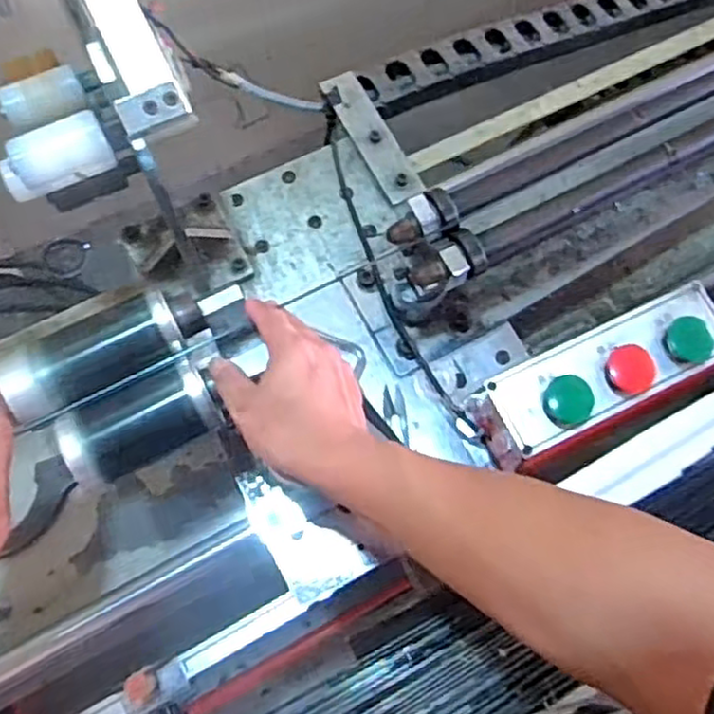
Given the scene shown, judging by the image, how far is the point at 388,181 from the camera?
739 millimetres

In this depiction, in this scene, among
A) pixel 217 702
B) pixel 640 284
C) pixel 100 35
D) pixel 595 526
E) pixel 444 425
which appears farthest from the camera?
pixel 217 702

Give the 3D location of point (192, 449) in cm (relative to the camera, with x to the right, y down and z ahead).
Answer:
(-16.6, 9.3, 74.3)

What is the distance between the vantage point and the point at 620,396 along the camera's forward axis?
1.963 ft

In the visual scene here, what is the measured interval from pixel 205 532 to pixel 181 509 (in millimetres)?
33

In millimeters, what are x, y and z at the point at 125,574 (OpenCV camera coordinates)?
(-224, 210, 726)

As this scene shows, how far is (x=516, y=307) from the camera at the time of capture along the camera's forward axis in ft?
2.316

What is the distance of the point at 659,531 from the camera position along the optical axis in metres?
0.332

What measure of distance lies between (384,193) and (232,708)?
99.2 centimetres

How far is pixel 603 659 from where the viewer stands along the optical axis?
12.92 inches

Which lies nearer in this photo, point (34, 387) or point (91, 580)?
point (34, 387)

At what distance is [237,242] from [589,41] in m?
0.536

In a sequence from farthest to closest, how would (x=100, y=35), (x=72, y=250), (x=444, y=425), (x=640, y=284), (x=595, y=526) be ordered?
(x=72, y=250), (x=640, y=284), (x=444, y=425), (x=100, y=35), (x=595, y=526)

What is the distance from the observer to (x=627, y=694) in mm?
326

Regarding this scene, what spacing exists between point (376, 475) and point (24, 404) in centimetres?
25.7

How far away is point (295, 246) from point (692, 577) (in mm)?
507

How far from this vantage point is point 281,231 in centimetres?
73.0

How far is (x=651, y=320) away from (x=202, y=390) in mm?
379

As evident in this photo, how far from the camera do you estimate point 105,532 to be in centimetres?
73.0

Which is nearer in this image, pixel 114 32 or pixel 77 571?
pixel 114 32

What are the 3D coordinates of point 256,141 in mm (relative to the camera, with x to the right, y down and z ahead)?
(-211, -453, 1511)

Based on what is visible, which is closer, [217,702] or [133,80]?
[133,80]

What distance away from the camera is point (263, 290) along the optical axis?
705 mm
